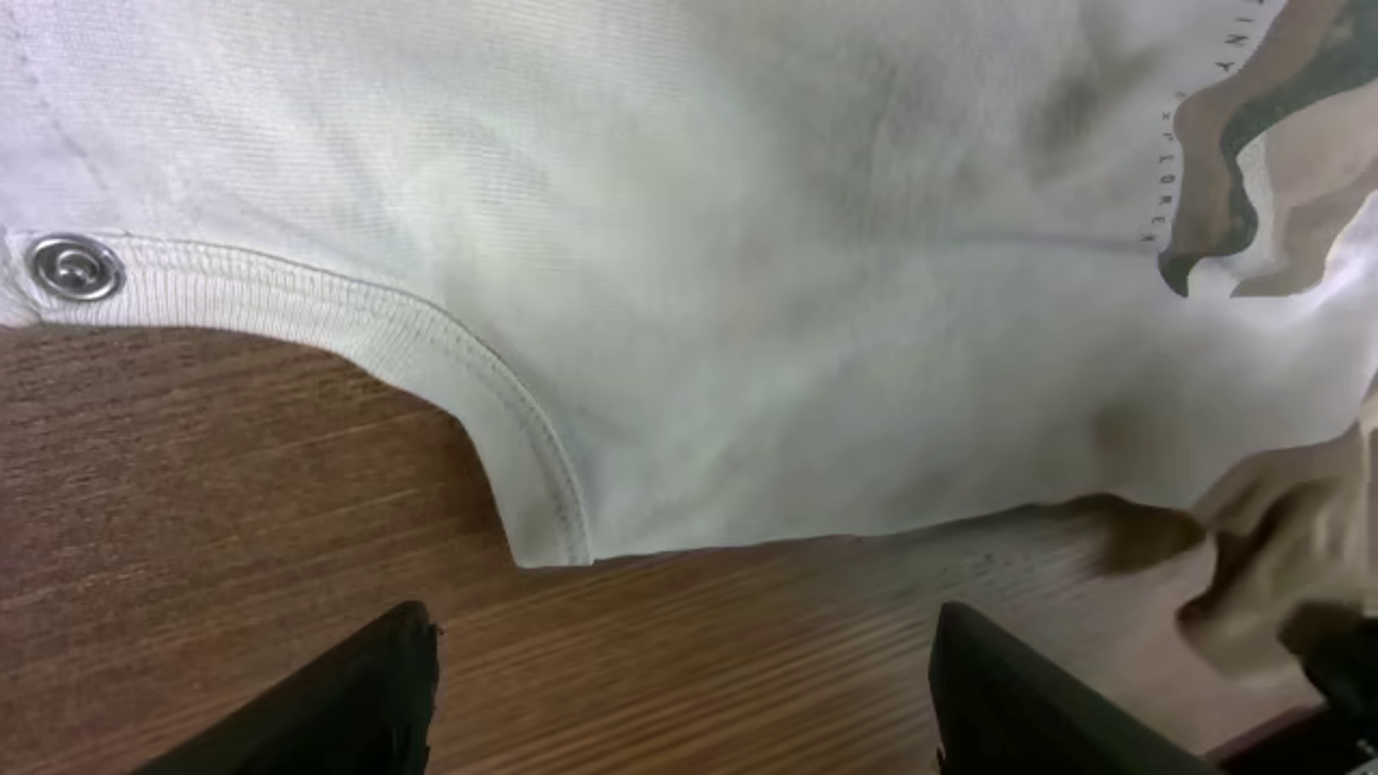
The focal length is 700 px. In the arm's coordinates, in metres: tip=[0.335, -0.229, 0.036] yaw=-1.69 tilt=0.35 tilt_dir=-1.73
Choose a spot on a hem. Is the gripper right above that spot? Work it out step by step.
Hem: at (517, 431)
Where the gripper would land: (605, 460)
Error right in the picture ≈ -0.015 m
Error up in the picture ≈ 0.009 m
Picture right, in the arm's axes = (cos(yaw), sin(yaw)) = (cos(-1.69), sin(-1.69)) = (-0.119, -0.993)
Picture up, in the arm's axes = (-sin(yaw), cos(yaw)) = (0.993, -0.119)
Move = error right × picture right + error up × picture up = -0.015 × (-0.119, -0.993) + 0.009 × (0.993, -0.119) = (0.011, 0.014) m
Goal = tip + move = (0.335, -0.229) + (0.011, 0.014) = (0.346, -0.215) m
Distance to move = √(0.011² + 0.014²) = 0.018 m
Lined up (within 0.02 m)? 0.018 < 0.02, so yes
